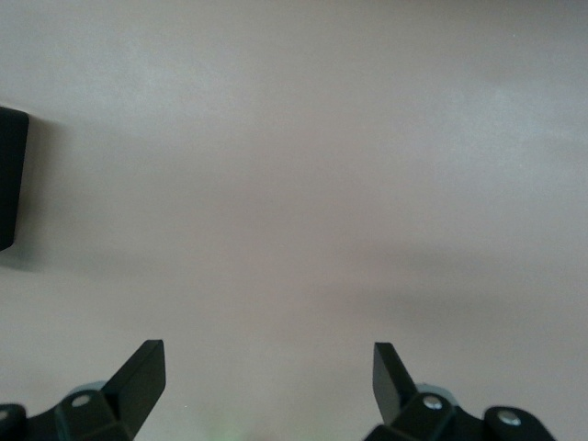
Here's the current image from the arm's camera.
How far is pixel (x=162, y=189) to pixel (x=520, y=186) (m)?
About 0.568 meters, straight-line.
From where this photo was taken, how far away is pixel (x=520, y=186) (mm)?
It's about 559 millimeters away.
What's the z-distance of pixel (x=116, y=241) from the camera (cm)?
57.7 centimeters.
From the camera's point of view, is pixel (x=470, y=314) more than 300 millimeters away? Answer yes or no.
yes
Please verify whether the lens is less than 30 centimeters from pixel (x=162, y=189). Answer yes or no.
no
